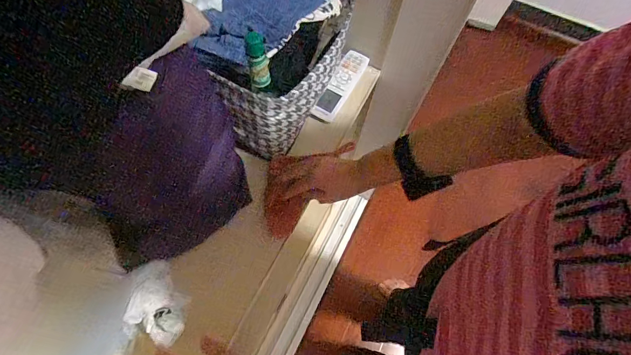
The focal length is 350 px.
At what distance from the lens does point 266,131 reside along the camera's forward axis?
0.536 m

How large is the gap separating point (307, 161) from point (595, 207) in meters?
0.403

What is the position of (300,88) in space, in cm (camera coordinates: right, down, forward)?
(-2.1, -12.6, 49.3)

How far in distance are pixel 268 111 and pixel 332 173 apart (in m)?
0.140

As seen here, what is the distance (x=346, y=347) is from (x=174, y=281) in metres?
0.851

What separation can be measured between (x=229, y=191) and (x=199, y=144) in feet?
0.301

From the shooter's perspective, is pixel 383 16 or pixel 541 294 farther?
pixel 383 16

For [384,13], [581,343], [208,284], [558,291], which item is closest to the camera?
[581,343]

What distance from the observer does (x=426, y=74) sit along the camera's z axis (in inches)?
27.17

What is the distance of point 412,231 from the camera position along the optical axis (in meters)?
1.239

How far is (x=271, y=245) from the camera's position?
1.846 ft

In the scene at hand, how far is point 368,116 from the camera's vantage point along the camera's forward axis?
779 millimetres

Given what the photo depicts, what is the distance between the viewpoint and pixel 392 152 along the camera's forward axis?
50.3cm

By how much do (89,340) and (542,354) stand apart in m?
0.492

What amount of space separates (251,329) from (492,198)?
2.915 ft

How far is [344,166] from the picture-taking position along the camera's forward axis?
53.9 cm

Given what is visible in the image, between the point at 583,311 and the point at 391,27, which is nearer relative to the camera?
the point at 583,311

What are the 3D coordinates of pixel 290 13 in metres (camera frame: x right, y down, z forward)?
(-0.038, -0.253, 0.536)

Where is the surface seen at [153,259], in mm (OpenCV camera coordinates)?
(-237, 120, 508)

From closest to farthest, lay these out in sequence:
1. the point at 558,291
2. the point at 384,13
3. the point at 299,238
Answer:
1. the point at 558,291
2. the point at 384,13
3. the point at 299,238

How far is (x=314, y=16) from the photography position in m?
0.542

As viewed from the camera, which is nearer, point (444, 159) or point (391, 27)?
point (444, 159)

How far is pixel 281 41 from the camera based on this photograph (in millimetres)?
516
